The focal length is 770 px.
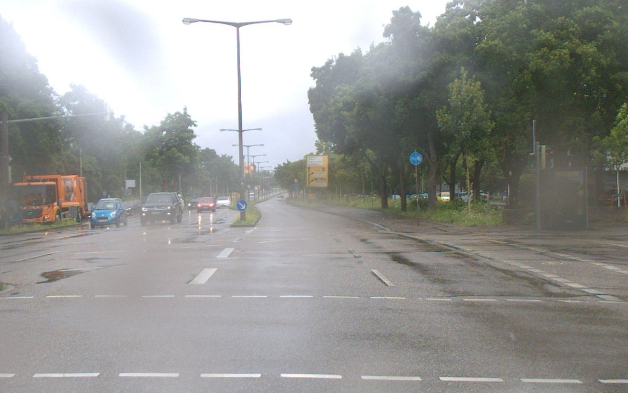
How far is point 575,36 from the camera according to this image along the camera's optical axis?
47.4m

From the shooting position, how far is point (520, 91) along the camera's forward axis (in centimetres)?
4405

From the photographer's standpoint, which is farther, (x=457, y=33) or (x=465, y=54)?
(x=465, y=54)

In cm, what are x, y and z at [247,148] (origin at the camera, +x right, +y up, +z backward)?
(-342, 232, -3952)

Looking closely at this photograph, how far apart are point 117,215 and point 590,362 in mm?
38926

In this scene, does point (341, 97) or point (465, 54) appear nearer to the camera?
point (465, 54)

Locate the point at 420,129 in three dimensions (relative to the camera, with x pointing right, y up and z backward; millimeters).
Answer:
(6788, 4043, -49371)

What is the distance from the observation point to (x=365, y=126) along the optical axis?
155 ft

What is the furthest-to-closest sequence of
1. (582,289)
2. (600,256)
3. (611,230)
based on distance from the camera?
1. (611,230)
2. (600,256)
3. (582,289)

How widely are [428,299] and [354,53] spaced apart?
176 ft

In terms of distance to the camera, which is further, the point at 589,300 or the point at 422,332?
the point at 589,300

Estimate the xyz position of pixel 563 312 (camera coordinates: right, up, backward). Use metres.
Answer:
(3.37, -1.48, -10.49)

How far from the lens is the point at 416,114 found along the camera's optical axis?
46.1 meters

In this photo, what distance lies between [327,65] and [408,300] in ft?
182

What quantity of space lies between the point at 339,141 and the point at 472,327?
5960cm

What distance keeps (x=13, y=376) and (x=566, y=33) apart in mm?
39876

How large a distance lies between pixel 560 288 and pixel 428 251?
6927 millimetres

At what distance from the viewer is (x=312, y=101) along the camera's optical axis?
213 ft

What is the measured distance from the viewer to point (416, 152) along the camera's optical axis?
47.5 meters

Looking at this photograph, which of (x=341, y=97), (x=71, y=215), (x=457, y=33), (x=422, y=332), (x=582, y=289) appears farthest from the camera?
(x=341, y=97)

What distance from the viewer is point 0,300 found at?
11.4m

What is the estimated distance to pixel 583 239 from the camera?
82.2 feet

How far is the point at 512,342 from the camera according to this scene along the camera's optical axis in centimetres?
841
